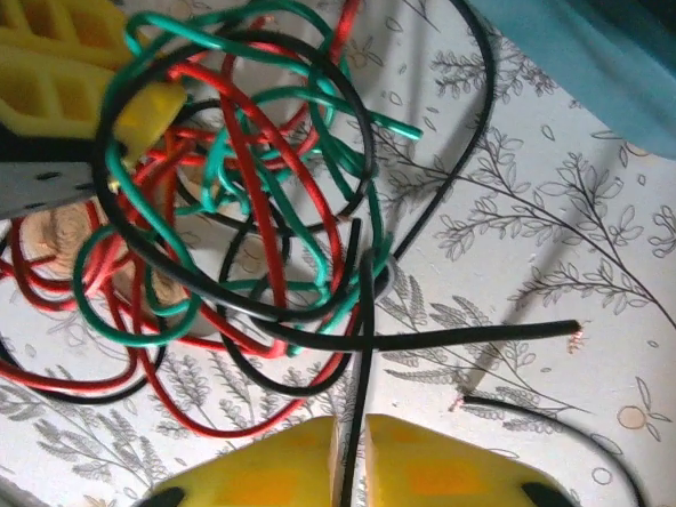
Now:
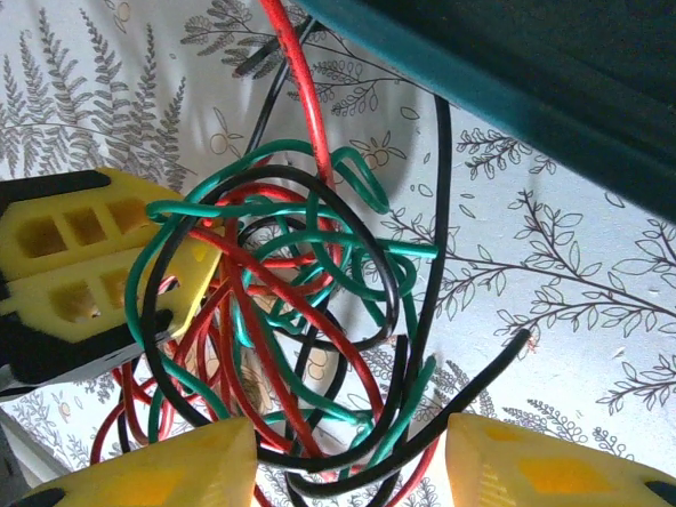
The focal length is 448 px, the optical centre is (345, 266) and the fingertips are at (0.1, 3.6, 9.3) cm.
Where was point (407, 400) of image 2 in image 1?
[363, 271]
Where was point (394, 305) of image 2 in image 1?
[369, 169]
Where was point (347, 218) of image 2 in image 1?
[343, 86]
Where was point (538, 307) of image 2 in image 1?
[475, 216]
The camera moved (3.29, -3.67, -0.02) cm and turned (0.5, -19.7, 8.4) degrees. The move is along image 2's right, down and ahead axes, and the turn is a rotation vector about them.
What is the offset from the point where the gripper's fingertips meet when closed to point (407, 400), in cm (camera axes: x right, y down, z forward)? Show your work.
Same point in image 1: (363, 271)
Lens distortion: small
Without the rotation = (363, 271) rotated by (-0.5, 19.7, -8.4) degrees = (526, 261)
Parallax in y = 261 − 400 = -139 px
Pixels from centre = 261 − 266 = -5 px
Depth = (focal length × move down − pixels from centre × move ahead) / parallax = (448 × (-3.67) − (-5) × (-0.02)) / (-139) = (-1644.16 − 0.1) / (-139) = -1644.26 / (-139) = 11.8 cm
Right of the camera = (x − centre x) × depth / focal length = (407 − 345) × 11.8 / 448 = 1.6 cm
Down from the camera = (y − centre y) × depth / focal length = (400 − 266) × 11.8 / 448 = 3.5 cm
From the fingertips = (right, down, depth) − fingertips = (1.6, 3.5, 11.8) − (0.1, 3.6, 9.3) = (1.5, -0.1, 2.5) cm
If I closed now, would that point be between the fingertips? no
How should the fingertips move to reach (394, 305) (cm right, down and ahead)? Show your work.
Same point in image 1: (369, 169)
Lens distortion: small
Without the rotation = (369, 169) rotated by (-0.5, 19.7, -8.4) degrees = (516, 151)
Parallax in y = 151 − 305 = -154 px
Pixels from centre = 151 − 266 = -115 px
Depth = (focal length × move down − pixels from centre × move ahead) / parallax = (448 × (-3.67) − (-115) × (-0.02)) / (-154) = (-1644.16 − 2.3) / (-154) = -1646.46 / (-154) = 10.7 cm
Right of the camera = (x − centre x) × depth / focal length = (394 − 345) × 10.7 / 448 = 1.2 cm
Down from the camera = (y − centre y) × depth / focal length = (305 − 266) × 10.7 / 448 = 0.9 cm
From the fingertips = (right, down, depth) − fingertips = (1.2, 0.9, 10.7) − (0.1, 3.6, 9.3) = (1.1, -2.7, 1.4) cm
If I closed now, would that point be between the fingertips? no
